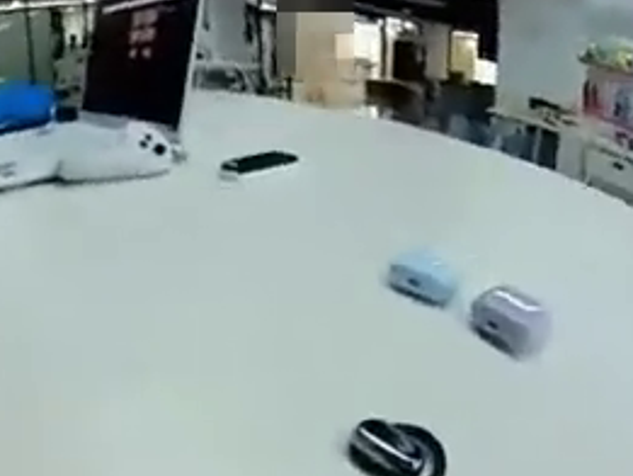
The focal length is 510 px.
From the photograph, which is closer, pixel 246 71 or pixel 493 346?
pixel 493 346

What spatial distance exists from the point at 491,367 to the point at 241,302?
0.504 ft

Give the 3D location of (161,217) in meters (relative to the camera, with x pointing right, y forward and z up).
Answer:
(-0.134, 0.434, 0.019)

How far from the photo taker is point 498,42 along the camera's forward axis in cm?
491.1

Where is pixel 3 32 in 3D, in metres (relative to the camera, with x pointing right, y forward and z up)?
(-3.186, 4.621, 2.474)

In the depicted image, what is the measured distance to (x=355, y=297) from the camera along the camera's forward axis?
33.0 cm

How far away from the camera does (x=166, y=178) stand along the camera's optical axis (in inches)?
21.93

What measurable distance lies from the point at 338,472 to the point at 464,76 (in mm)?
5640

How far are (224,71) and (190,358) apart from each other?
18.874ft

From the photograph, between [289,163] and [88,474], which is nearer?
[88,474]

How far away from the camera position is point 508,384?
0.26 meters

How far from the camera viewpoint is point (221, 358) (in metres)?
0.25

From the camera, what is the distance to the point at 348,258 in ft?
1.27

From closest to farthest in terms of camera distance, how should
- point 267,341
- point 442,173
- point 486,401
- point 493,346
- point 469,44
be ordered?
point 486,401
point 267,341
point 493,346
point 442,173
point 469,44

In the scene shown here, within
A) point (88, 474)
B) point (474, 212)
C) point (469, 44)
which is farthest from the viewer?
point (469, 44)

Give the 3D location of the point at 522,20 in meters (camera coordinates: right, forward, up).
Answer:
(2.255, 4.637, 2.224)

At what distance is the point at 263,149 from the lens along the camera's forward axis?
2.467 ft

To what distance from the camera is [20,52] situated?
4.76 metres

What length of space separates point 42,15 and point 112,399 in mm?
5974

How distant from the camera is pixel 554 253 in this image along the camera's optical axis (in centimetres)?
48.5

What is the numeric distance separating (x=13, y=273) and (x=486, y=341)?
1.037 feet

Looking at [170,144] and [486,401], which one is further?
[170,144]

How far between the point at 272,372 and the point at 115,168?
0.37 m
